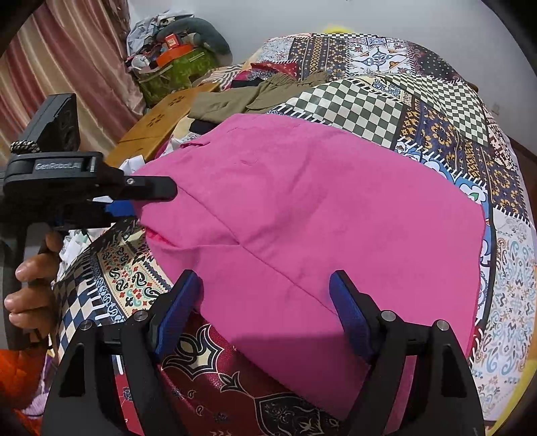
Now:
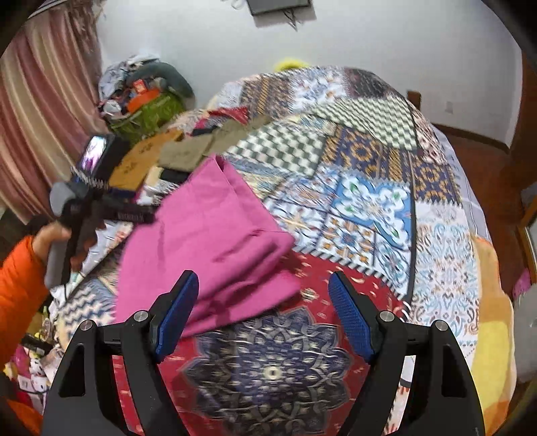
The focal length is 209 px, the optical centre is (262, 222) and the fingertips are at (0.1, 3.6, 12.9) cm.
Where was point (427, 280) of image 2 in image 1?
[498, 305]
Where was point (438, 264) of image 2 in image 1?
[510, 288]
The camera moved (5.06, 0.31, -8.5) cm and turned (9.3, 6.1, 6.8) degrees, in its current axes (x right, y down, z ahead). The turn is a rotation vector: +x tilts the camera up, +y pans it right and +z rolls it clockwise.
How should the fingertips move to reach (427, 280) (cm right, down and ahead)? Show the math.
Same point in image 1: (498, 305)
Lens distortion: too large to triangulate
Depth ~ 18.7 cm
Right of the camera ~ 20.2 cm
Down from the camera ~ 7.1 cm
Offset = (right, down, depth) - fingertips = (20.2, 7.1, 18.7) - (0.1, 3.6, 12.9) = (20.1, 3.5, 5.8) cm
Is that point where the fingertips would close? no
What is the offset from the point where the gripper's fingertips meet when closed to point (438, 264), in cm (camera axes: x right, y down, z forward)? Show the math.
Same point in image 1: (510, 288)
Lens distortion: too large to triangulate
Depth ~ 19.0 cm
Right of the camera ~ 22.5 cm
Down from the camera ~ 5.4 cm
Offset = (right, down, depth) - fingertips = (22.5, 5.4, 19.0) - (0.1, 3.6, 12.9) = (22.4, 1.8, 6.1) cm
Is that point where the fingertips would close? no
